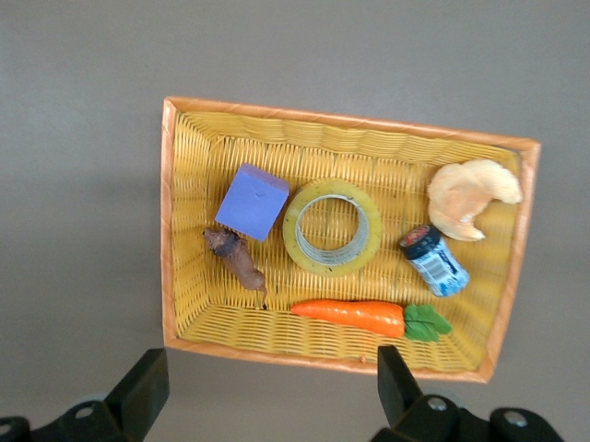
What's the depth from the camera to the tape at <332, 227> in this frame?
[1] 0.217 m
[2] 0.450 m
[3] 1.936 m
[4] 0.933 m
[2]
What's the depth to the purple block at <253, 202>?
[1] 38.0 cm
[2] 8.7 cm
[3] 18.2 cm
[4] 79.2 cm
[1]
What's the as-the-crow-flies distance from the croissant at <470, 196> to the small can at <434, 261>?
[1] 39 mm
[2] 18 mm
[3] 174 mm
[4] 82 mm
[4]
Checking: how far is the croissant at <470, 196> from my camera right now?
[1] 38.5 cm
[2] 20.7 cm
[1]
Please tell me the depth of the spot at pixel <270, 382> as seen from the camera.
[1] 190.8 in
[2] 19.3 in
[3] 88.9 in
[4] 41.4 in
[2]
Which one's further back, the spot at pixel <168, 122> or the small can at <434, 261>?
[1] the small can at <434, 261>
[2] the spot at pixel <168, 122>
[1]
